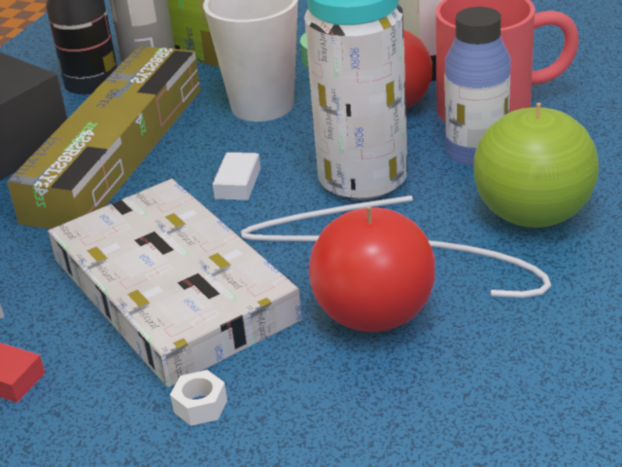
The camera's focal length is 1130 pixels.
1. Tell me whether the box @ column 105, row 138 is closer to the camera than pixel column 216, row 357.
no
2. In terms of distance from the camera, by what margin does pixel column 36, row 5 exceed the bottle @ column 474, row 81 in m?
2.071 meters
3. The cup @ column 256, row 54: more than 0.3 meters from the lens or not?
yes
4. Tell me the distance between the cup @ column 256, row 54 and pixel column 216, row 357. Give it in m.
0.268 meters
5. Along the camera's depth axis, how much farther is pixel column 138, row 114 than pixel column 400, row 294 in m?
0.191 meters
